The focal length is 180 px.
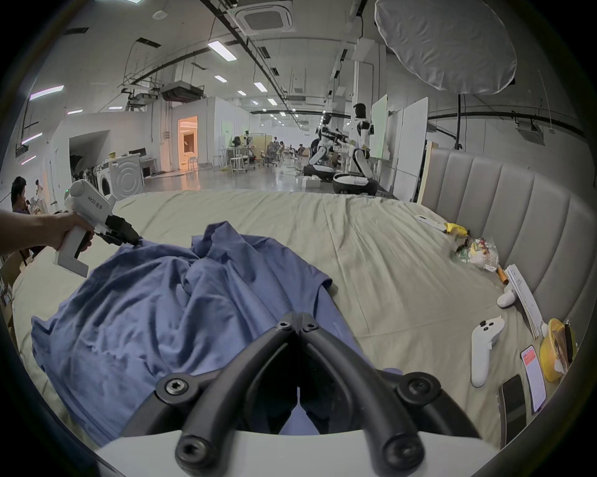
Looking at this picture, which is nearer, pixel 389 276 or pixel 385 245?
pixel 389 276

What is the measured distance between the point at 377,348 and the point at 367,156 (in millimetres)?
2820

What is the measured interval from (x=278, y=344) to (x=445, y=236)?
667 millimetres

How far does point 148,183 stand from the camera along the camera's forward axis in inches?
165.37

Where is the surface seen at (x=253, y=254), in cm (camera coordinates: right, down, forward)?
(-7.9, 2.8, 30.3)

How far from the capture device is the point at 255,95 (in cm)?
552.2

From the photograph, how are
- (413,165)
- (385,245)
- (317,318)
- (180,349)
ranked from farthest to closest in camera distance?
(413,165) > (385,245) > (317,318) > (180,349)

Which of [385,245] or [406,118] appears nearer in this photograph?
[385,245]

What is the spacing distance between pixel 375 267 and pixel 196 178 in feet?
17.526

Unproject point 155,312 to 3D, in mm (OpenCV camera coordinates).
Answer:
(-217, 113, 195)

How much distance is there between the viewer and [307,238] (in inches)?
17.25

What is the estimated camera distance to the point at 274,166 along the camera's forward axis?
5660mm

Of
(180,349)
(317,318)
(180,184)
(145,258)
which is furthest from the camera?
(180,184)

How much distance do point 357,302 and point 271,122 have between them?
758.8 cm

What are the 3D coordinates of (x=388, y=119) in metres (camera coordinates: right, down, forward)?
(1.988, -2.631, 2.978)

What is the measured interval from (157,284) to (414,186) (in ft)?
9.171

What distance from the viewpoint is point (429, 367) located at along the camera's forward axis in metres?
0.146

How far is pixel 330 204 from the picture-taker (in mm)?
690

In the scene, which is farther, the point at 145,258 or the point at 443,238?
the point at 443,238

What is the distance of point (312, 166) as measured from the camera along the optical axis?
3611 mm

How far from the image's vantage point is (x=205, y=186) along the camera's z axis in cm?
347.6

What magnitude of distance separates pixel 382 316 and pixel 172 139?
27.494 feet

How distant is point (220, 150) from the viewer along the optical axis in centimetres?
578.8
